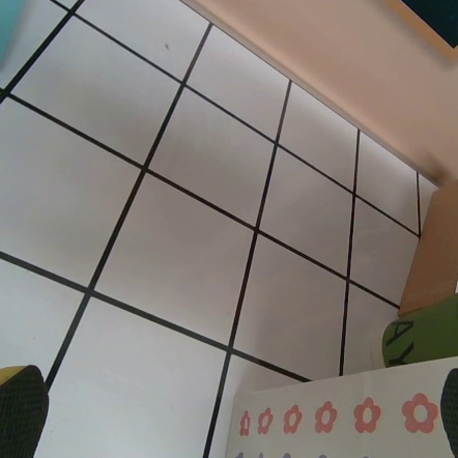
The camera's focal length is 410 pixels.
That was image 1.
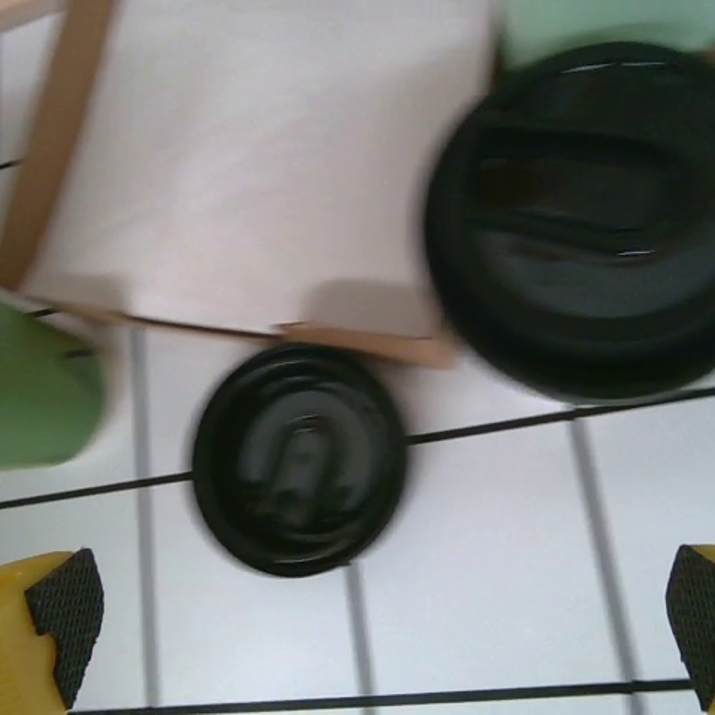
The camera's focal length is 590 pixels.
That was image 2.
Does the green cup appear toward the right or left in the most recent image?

Left.

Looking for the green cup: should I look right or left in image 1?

Right.

